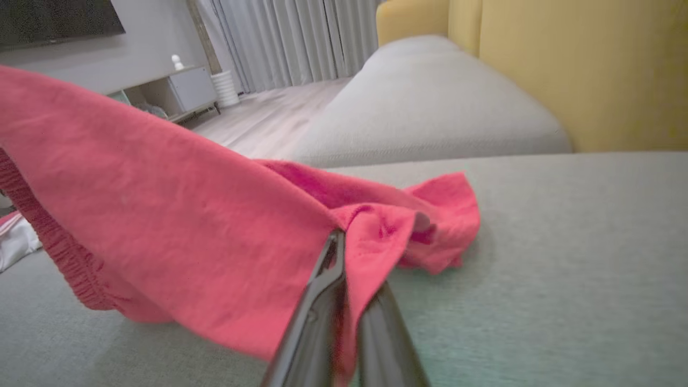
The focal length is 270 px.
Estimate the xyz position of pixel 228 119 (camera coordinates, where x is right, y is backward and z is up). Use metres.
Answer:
(-1.160, -2.631, 0.956)

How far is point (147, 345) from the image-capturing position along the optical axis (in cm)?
18.7

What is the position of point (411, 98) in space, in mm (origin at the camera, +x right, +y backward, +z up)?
(160, -626, 277)

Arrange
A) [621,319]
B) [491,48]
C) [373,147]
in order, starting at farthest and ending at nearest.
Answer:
[491,48] > [373,147] > [621,319]

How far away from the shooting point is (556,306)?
0.155 meters

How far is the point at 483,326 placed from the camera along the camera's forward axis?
15.4 cm

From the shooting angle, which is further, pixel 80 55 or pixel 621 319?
pixel 80 55

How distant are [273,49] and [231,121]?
1561mm

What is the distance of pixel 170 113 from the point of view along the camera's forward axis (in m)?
2.456

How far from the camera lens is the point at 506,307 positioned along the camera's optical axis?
0.525 feet

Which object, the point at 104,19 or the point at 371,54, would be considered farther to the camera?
the point at 371,54

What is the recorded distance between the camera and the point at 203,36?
2.842 m

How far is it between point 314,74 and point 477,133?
354.1cm

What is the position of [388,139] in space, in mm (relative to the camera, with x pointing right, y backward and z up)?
(86, -519, 149)

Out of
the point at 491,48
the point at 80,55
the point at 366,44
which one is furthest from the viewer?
the point at 366,44

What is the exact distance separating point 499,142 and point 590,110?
0.161m

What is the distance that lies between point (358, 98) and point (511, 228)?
65.6 cm

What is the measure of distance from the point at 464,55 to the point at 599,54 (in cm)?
80.2

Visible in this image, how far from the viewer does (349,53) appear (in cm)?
329.0

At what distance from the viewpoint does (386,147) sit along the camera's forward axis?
20.15 inches

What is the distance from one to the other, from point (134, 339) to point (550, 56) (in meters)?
0.848

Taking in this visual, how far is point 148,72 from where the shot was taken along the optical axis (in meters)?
2.439

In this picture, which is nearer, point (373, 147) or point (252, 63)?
point (373, 147)
